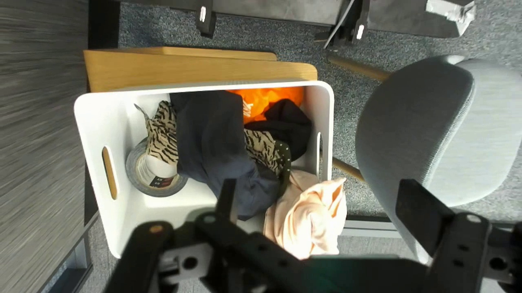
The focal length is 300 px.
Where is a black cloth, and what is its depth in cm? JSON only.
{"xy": [214, 161], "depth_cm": 42.5}
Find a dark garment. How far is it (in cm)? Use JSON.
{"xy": [287, 124], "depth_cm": 53.8}
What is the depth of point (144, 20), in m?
1.14
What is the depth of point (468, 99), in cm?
52.2
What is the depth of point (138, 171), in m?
0.58
